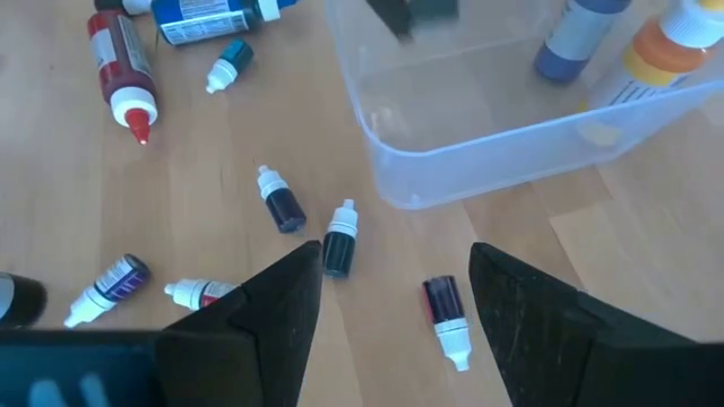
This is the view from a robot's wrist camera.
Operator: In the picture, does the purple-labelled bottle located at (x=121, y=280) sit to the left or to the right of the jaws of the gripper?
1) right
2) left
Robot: 2
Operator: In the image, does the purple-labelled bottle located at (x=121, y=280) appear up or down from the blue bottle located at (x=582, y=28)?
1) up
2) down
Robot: 2
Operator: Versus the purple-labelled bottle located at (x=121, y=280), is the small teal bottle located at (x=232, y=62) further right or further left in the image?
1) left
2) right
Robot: 2
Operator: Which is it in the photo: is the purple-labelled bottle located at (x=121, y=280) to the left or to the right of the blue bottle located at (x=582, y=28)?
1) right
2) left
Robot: 2
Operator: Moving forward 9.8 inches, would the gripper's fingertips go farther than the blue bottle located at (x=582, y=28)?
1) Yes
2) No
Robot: 1
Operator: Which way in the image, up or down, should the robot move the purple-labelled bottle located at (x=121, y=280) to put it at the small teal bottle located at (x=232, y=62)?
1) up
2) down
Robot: 1
